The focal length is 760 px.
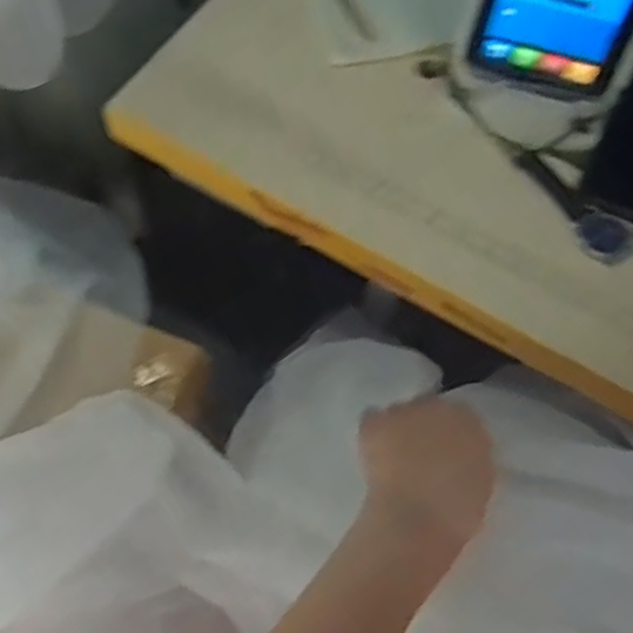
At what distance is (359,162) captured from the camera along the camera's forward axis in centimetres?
61.0

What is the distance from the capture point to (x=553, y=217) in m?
0.59

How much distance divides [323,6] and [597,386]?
0.40 metres

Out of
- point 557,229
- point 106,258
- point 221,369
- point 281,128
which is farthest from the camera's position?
point 221,369

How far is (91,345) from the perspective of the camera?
72.6cm

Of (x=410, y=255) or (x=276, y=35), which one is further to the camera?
(x=276, y=35)

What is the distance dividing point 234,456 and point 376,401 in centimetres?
19.3

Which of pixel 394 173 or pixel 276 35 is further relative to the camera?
pixel 276 35

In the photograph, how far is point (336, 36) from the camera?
2.124 feet

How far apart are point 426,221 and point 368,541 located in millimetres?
270

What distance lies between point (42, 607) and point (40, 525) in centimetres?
6.5

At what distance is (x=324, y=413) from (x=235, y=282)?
0.48m

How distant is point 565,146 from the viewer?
608 millimetres

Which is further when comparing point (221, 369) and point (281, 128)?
point (221, 369)

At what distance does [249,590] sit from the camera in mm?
613

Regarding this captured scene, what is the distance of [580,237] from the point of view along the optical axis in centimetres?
58.5

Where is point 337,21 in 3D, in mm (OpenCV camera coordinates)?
(18, -259, 658)

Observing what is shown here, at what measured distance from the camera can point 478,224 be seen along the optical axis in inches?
22.74

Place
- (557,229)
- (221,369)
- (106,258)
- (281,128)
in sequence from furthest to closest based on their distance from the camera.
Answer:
(221,369) > (106,258) > (281,128) > (557,229)

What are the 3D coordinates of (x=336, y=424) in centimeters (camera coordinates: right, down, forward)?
(1.5, 8.6, 60.7)

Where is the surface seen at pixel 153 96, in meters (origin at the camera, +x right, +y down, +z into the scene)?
(-0.163, -0.220, 0.742)

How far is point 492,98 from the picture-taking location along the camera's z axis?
60.2 centimetres
